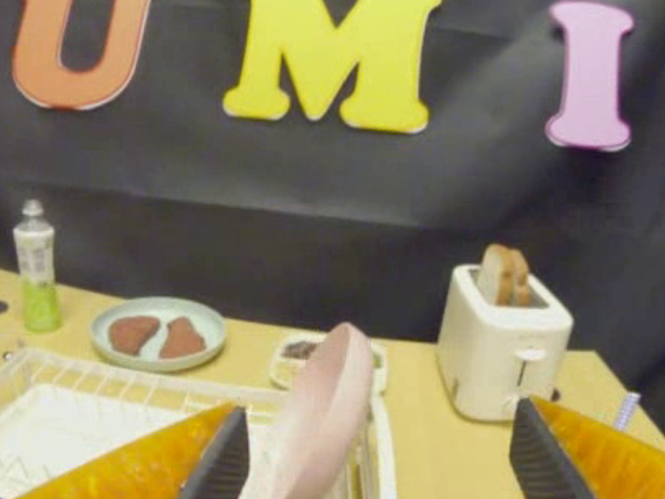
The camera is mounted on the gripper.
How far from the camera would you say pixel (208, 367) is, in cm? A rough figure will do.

70 cm

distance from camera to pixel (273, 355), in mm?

762 mm

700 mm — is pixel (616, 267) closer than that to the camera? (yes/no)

No

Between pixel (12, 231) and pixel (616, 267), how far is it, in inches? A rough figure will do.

46 in

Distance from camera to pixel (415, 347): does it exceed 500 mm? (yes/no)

Yes

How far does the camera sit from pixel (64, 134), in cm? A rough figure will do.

86 cm

